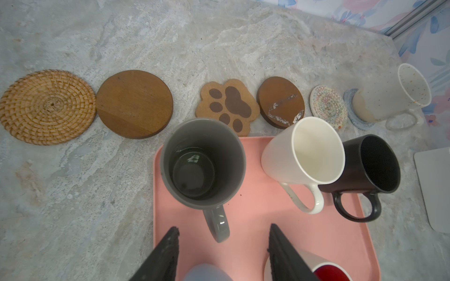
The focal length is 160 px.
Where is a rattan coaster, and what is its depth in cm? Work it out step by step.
Position in the image: (47, 103)
Opposite edges: (47, 70), (47, 144)
Size in pixels = 144 − 70 = 74 px
Actual size ≈ 10.4 cm
Distance = focal length × actual size ÷ size in pixels = 160 × 10.4 ÷ 74 = 22.5 cm
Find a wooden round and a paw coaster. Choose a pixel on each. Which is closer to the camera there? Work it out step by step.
Wooden round: pixel (135, 101), depth ≈ 24.3 cm
Paw coaster: pixel (228, 104), depth ≈ 29.1 cm
Depths: 24.3 < 29.1
Answer: wooden round
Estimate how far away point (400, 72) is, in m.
0.32
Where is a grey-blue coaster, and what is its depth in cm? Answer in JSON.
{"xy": [363, 125], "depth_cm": 37.2}
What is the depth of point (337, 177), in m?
0.19
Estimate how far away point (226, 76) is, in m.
0.31
